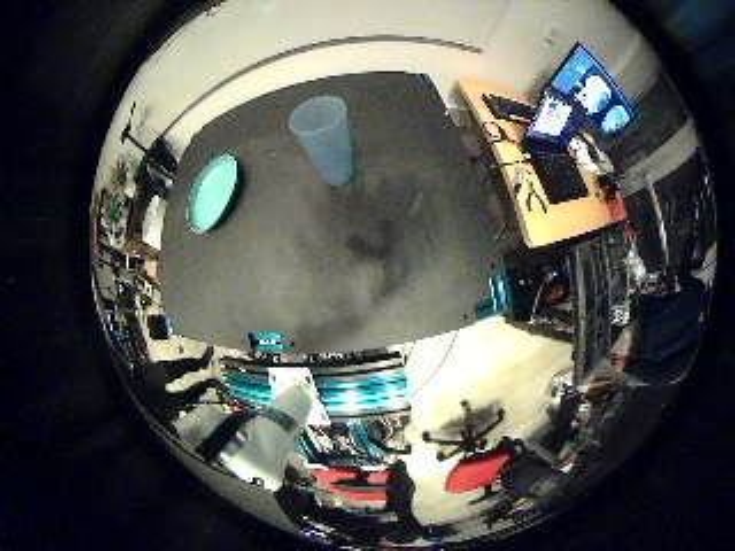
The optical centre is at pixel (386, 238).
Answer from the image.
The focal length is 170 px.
is the point at x=327, y=274 nearer to camera compared to the point at x=446, y=205
Yes or no? -> Yes.
Camera distance of the point at x=246, y=274, in cm? -> From the viewpoint of this photo, the point at x=246, y=274 is 29.8cm away.
Which is the far one, the point at x=474, y=251 or the point at x=393, y=92? -> From the camera's viewpoint, the farther of the point at x=474, y=251 and the point at x=393, y=92 is the point at x=393, y=92.
Would you say the point at x=536, y=272 or the point at x=389, y=164 is farther from the camera? -> Of the point at x=536, y=272 and the point at x=389, y=164, the one sitting further away is the point at x=536, y=272.
How much distance lies between the point at x=327, y=274 and the point at x=246, y=274, point to point, in cm? -> The distance from the point at x=327, y=274 to the point at x=246, y=274 is 20.2cm.
Estimate, in the real 3D scene, the distance from the point at x=393, y=92 to the point at x=446, y=205. Use cm. -> The distance from the point at x=393, y=92 to the point at x=446, y=205 is 44.6cm.
